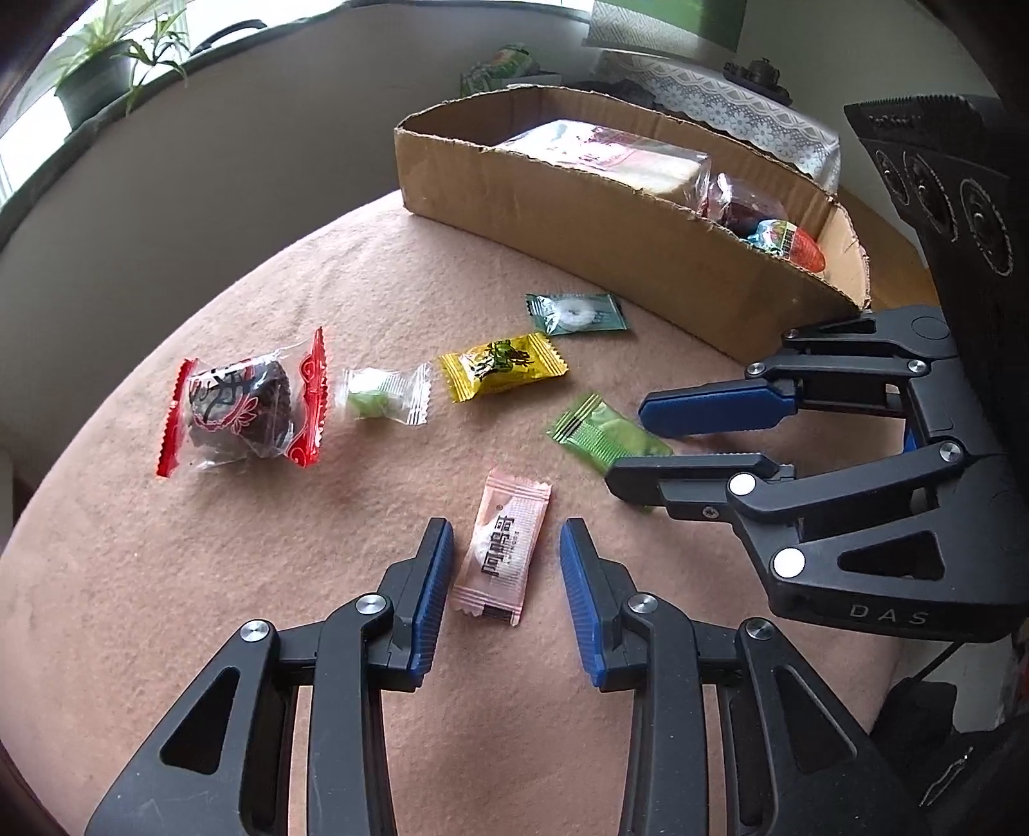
If the dark green candy at pixel <575, 313> and the red-edged dark cake were packed into a tray keeping their left-to-right order from the photo, which end would the dark green candy at pixel <575, 313> go in, left or right?
Answer: right
If the screen darkens row by row starting at the top, which of the pink wrapped candy at pixel <503, 556> or the yellow candy at pixel <501, 366> goes dark first?
Answer: the yellow candy
Suppose the image is cut down the middle and the two halves trade places. Would the red-edged dark cake then sit in the right-hand half?
Answer: yes
